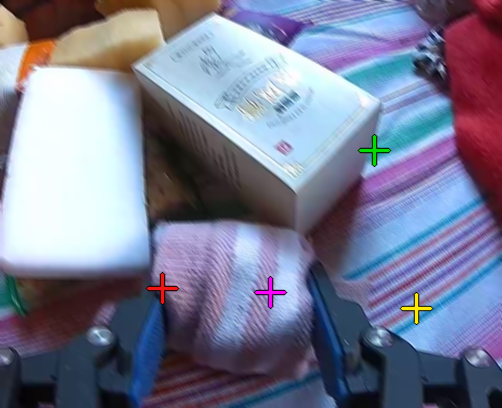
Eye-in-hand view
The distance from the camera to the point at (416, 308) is 127 mm.
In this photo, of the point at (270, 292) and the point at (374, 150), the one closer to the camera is the point at (270, 292).
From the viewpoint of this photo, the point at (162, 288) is 100 mm away.
